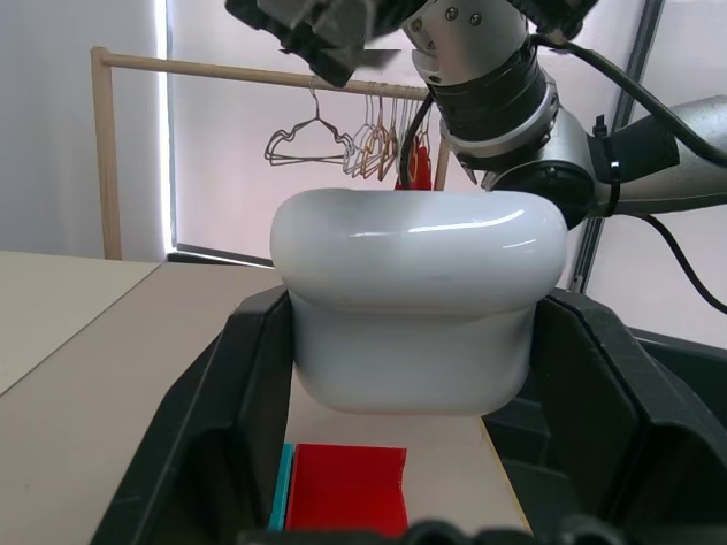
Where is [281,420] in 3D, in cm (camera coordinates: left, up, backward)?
(1.5, -2.8, -8.5)

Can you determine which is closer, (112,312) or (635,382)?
(635,382)

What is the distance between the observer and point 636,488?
0.064 m

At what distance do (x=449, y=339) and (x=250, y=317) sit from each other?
38 mm

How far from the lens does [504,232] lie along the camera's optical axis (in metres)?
0.078

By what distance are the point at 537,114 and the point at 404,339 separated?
0.673 ft

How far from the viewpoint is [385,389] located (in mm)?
94

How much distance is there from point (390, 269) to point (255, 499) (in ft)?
0.139

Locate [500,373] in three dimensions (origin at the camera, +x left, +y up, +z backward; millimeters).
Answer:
(-28, -20, -91)

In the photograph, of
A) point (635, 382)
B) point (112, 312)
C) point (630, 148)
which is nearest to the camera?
point (635, 382)

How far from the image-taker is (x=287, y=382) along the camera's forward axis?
0.302 feet

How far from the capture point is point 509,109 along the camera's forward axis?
0.795 ft

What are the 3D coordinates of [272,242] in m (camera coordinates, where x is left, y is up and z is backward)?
(0.017, 0.006, -0.086)

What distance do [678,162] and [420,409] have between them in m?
0.265

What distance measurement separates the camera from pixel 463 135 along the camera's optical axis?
0.262 m

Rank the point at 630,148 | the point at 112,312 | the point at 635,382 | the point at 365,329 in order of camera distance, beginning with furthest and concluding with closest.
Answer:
the point at 112,312 > the point at 630,148 > the point at 365,329 > the point at 635,382

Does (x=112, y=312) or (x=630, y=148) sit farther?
(x=112, y=312)

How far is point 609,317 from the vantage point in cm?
7.9

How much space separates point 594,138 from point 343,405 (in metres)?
0.275

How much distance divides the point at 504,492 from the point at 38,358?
45.4 cm

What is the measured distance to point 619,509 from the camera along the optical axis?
0.066 meters

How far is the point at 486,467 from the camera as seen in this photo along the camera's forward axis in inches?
13.00

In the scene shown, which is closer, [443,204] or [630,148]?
[443,204]
